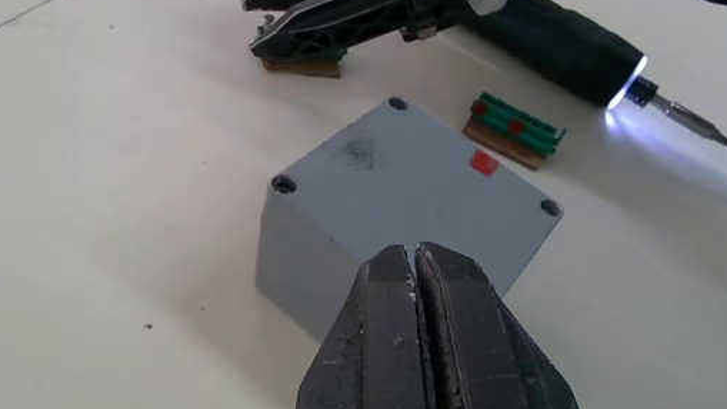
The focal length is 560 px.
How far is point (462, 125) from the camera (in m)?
0.304
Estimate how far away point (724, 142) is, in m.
0.330
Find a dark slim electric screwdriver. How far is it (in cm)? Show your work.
Location: (557, 36)
Edge pixels: (586, 99), (620, 38)
Apparent size = sqrt((620 - 586)^2 + (99 - 38)^2) = 70 px
Actual size: about 3.9 cm
Depth = focal length * actual size / apparent size = 560 * 3.9 / 70 = 31.2 cm
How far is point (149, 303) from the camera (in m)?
0.205
